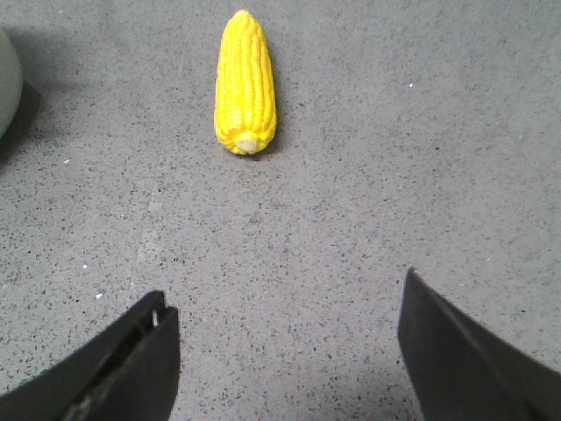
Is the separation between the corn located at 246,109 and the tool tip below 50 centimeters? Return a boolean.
True
